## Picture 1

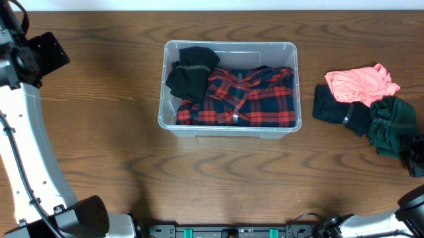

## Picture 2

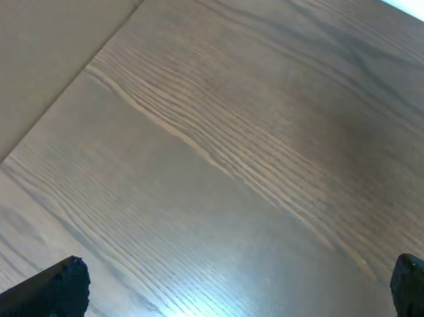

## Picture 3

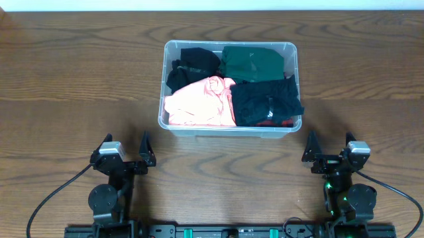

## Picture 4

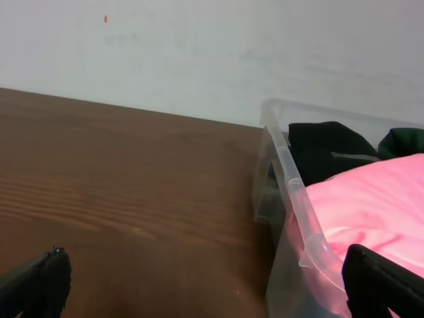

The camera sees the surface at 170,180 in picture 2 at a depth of 44.8 cm.
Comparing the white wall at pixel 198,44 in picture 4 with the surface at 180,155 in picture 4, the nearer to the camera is the surface at 180,155 in picture 4.
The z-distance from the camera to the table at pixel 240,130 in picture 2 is 45.0 cm.
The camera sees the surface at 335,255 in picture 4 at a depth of 15.4 cm.
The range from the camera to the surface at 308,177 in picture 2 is 41.9 cm.
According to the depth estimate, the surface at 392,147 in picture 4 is 36.7 cm from the camera.
